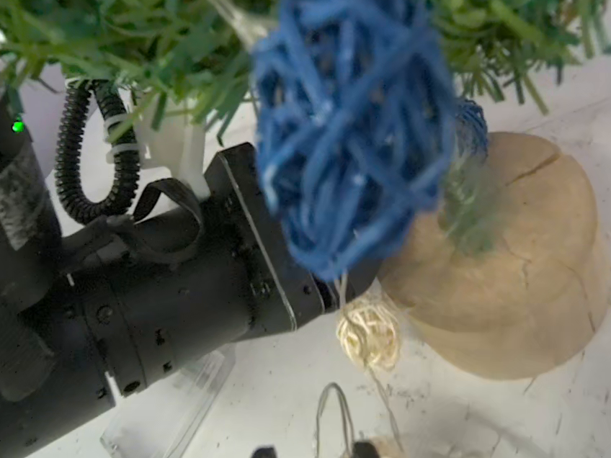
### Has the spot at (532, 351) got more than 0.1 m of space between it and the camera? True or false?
True

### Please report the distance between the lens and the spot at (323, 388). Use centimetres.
Estimated at 26.3 cm.

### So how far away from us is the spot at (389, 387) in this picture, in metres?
I'd estimate 0.244 m.

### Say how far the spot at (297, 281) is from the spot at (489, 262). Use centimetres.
8.0 cm

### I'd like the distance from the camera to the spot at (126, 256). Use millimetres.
About 176 mm.

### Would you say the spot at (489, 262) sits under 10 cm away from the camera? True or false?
False

